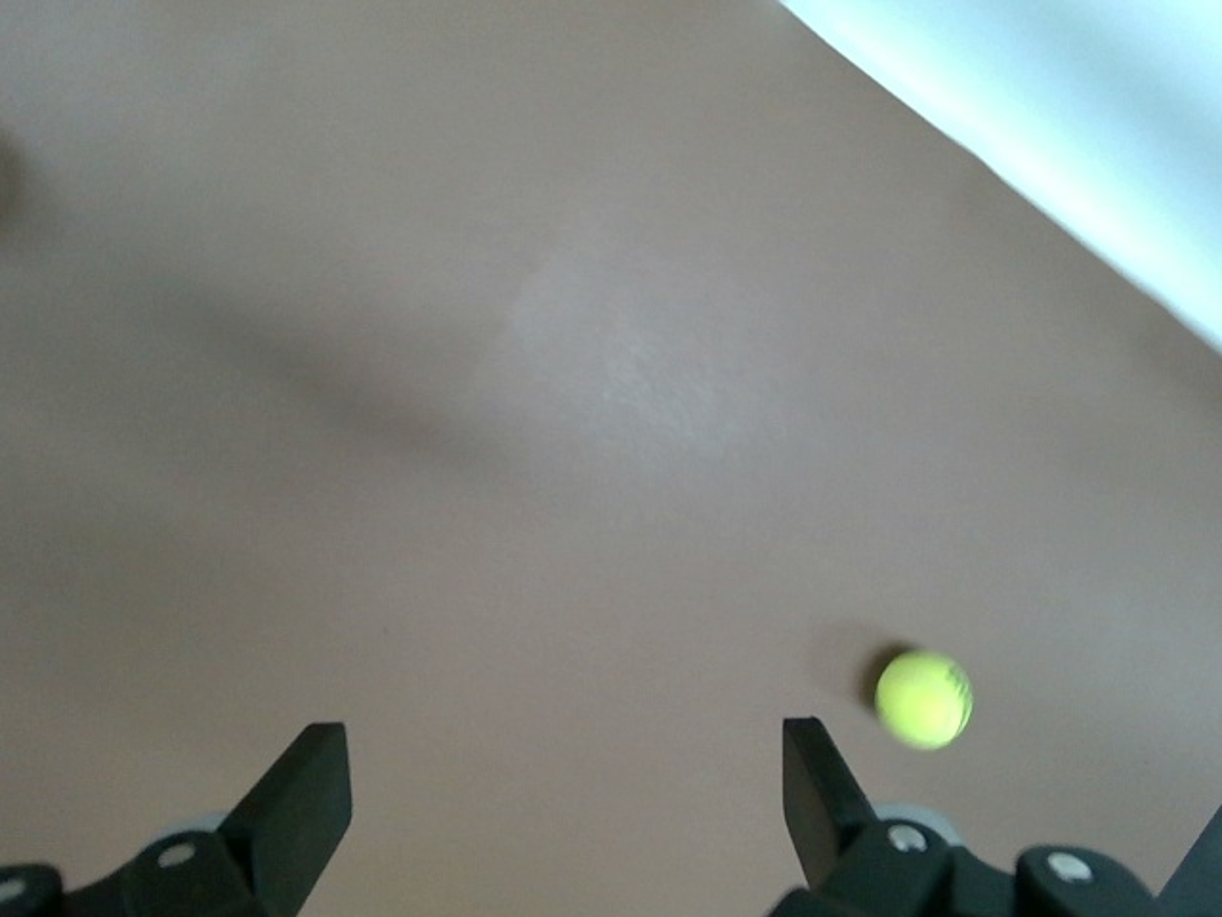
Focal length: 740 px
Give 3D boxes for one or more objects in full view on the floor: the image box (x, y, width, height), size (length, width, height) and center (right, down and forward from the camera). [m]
yellow tennis ball: [874, 651, 100, 98], [0.068, 0.056, 0.061], [0.228, 0.175, 0.556] m

